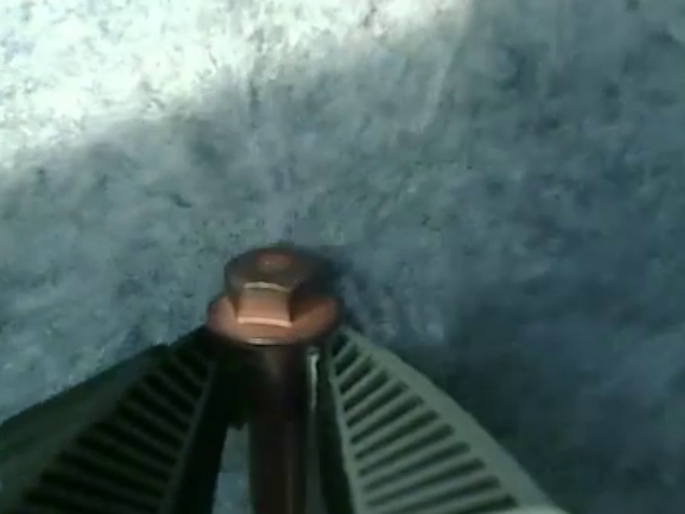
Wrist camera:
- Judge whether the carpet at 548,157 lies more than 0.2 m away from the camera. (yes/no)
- No
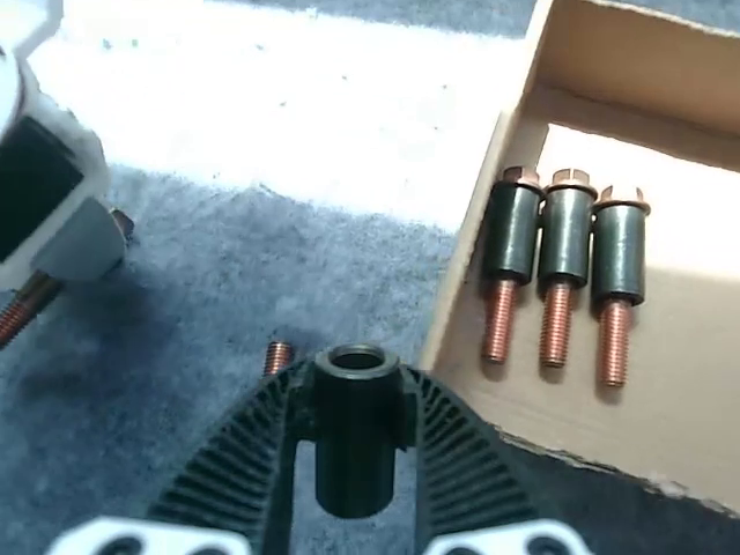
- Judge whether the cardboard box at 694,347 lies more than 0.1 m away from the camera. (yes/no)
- Yes
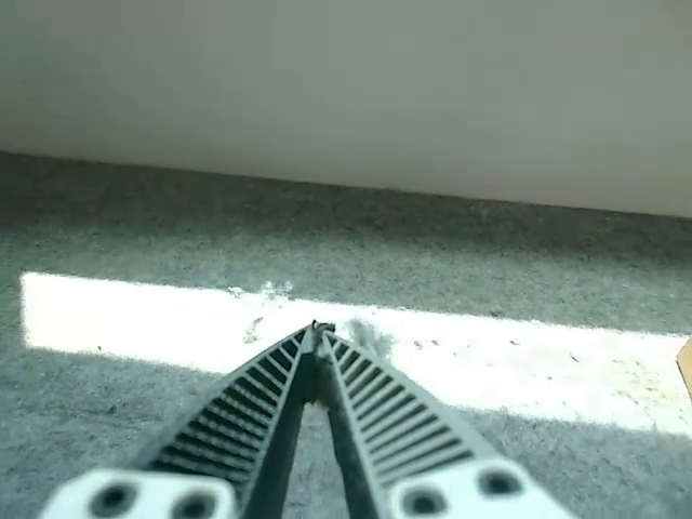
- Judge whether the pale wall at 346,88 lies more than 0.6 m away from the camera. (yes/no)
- No
